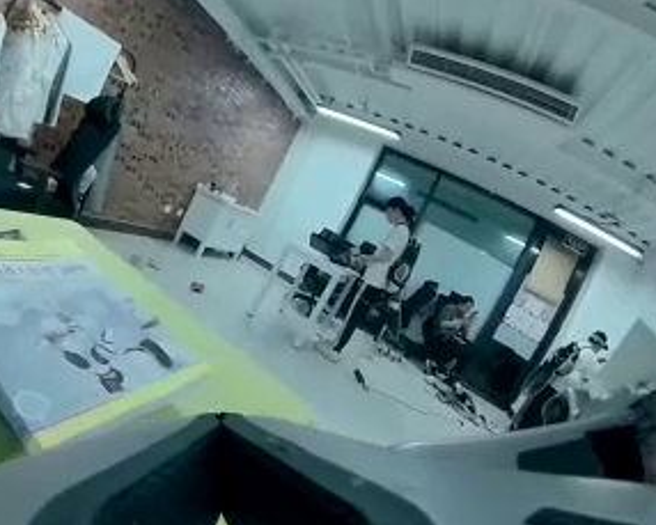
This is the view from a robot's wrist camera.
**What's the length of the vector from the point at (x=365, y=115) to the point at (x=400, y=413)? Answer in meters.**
4.08 m

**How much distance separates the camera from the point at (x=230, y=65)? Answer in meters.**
3.75 m

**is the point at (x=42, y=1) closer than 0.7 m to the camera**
nope

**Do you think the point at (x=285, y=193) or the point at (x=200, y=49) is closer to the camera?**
the point at (x=200, y=49)

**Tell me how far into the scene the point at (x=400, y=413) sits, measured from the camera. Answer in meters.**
2.89 m

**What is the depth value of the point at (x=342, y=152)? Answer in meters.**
5.38 m

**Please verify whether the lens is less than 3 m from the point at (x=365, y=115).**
nope

